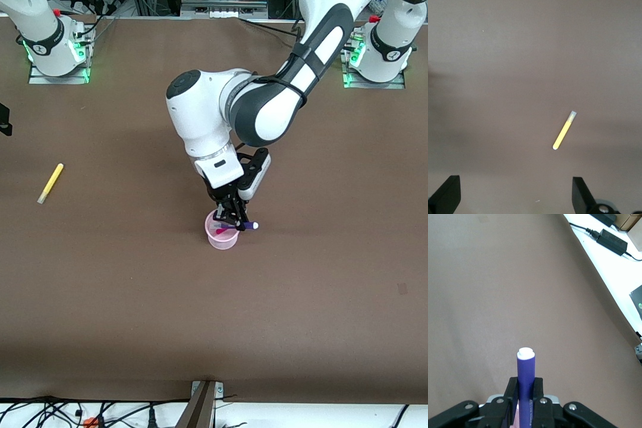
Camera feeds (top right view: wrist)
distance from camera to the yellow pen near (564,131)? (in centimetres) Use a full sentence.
The z-distance from the camera to the yellow pen near (564,131) is 57.5 cm.
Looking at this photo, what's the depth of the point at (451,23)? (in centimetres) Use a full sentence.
The z-distance from the camera to the point at (451,23) is 54.5 cm.
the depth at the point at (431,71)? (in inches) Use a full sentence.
The camera sees the point at (431,71) at a depth of 22.6 in.
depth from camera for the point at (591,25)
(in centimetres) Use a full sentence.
The point at (591,25) sits 52.0 cm from the camera.
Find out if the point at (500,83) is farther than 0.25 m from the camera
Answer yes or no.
Yes.
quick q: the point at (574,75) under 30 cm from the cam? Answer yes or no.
No.
